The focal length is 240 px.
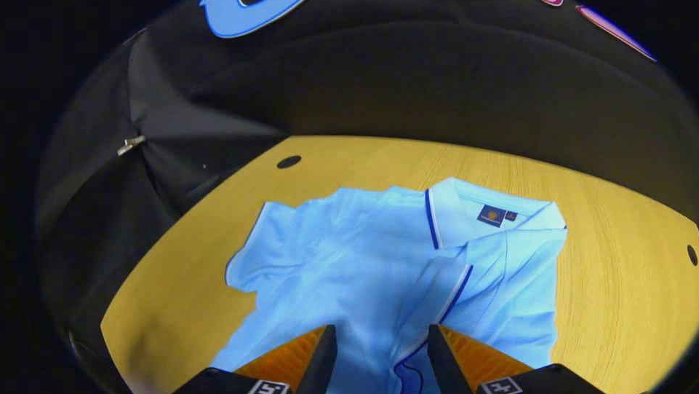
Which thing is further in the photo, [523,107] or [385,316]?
[523,107]

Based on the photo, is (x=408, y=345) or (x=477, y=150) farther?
(x=477, y=150)

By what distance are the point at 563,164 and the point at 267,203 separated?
1.590 feet

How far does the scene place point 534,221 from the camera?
7.98 inches

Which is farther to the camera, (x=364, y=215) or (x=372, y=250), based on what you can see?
(x=364, y=215)

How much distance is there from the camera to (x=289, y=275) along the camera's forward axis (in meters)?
0.227

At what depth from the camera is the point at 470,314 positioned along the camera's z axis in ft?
0.478

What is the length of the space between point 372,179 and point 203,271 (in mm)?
293

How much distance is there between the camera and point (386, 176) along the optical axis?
0.346 m

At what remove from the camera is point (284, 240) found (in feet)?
0.877

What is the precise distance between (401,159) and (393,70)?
172 millimetres

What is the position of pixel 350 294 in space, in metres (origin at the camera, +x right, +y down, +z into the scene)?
(0.000, 0.099, 0.194)

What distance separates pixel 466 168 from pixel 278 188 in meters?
0.308

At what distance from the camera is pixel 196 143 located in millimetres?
591

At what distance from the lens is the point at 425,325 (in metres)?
0.142

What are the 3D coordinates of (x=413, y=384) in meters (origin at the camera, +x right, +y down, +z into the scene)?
(0.039, 0.142, 0.104)

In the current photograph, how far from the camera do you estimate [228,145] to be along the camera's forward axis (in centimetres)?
60.7
